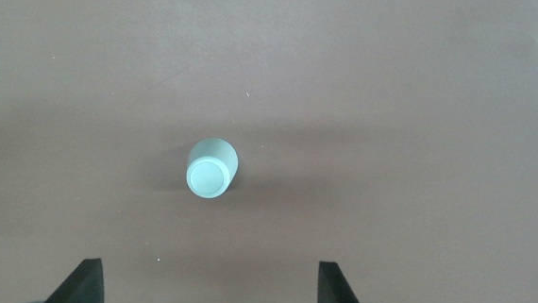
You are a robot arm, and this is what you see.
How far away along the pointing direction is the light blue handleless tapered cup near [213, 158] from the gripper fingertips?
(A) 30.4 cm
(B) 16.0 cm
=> A
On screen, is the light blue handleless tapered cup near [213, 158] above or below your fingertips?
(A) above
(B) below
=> A
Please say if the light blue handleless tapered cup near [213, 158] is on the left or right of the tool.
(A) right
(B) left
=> B
